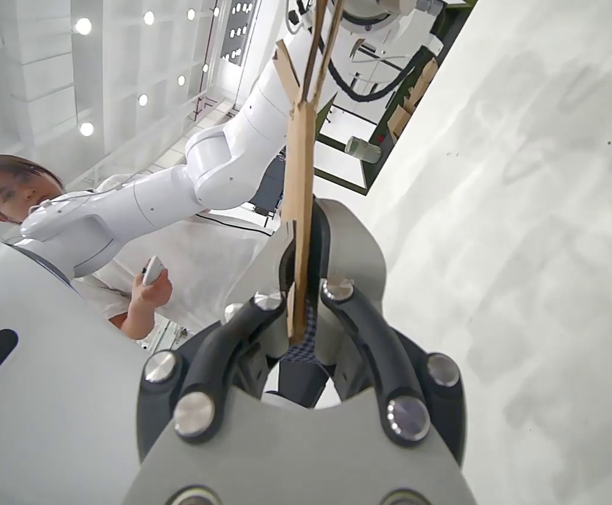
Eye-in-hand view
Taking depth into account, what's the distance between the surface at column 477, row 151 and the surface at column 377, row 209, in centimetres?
26 centimetres

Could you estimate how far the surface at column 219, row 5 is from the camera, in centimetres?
506 centimetres

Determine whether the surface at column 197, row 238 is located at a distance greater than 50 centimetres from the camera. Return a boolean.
true

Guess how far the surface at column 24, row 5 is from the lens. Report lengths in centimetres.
256 centimetres

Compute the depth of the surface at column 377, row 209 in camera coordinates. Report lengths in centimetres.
58 centimetres

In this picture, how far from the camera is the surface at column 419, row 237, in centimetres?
41 centimetres

